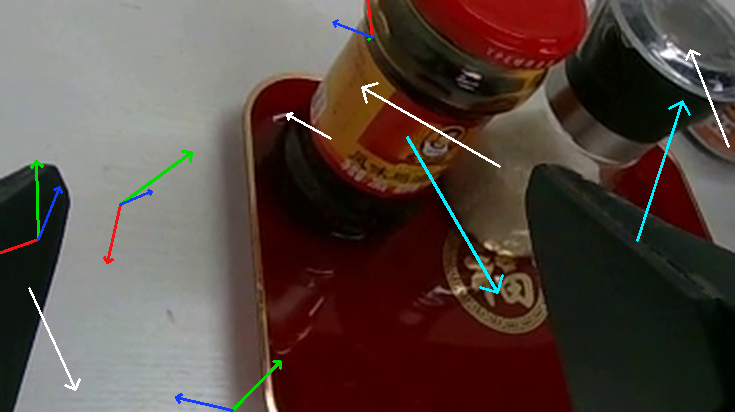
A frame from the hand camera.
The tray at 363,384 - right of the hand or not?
Yes
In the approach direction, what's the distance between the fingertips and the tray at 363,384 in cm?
That'd be 2.6 cm.
